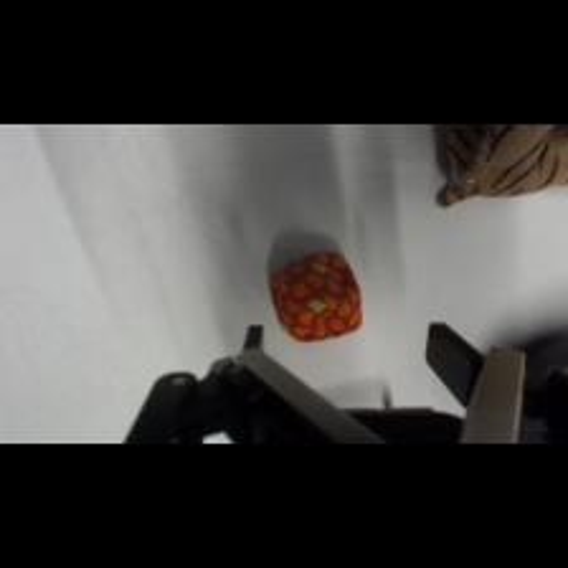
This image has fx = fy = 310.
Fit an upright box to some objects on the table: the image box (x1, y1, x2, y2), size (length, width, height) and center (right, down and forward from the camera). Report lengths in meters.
1. orange patterned bean bag: [271, 254, 363, 342]; [0.058, 0.057, 0.053]; [0.021, 0.007, 0.222] m

